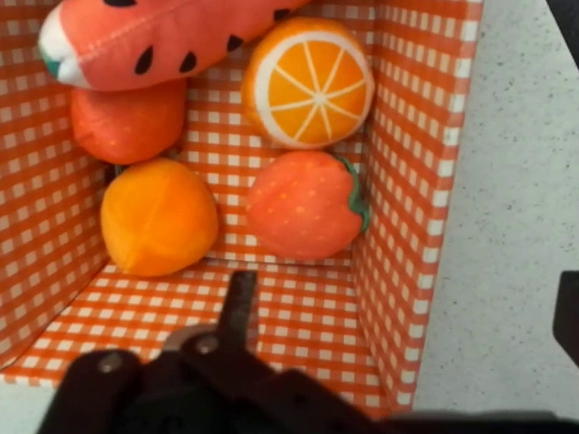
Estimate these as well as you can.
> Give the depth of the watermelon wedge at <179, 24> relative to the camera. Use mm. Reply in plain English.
Measured from the camera, the watermelon wedge at <179, 24> is 207 millimetres away.
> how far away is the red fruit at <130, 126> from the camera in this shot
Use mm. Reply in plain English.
The red fruit at <130, 126> sits 245 millimetres from the camera.
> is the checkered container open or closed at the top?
it's open, so you can see right inside it.
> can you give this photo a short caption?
plush fruit in a gingham box
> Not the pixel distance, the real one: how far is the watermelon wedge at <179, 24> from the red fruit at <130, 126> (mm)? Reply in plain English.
Measured point to point, the watermelon wedge at <179, 24> and the red fruit at <130, 126> are 58 millimetres apart.
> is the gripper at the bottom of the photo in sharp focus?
no, it looks dark and a bit blurry.
